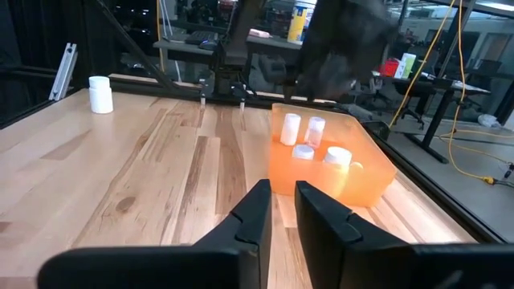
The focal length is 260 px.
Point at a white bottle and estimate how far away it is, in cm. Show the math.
Position in the image: (291, 121)
Edge pixels: (287, 144), (293, 114)
Size in pixels = √((293 − 287)² + (144 − 114)²) = 31 px
Real size ≈ 6.5 cm
Depth = focal length × real size ÷ size in pixels = 260 × 6.5 ÷ 31 = 54.5 cm
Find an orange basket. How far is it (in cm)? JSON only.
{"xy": [356, 184], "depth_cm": 37.3}
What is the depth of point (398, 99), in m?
3.411
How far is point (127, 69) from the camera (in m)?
0.771
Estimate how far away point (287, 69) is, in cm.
43.5
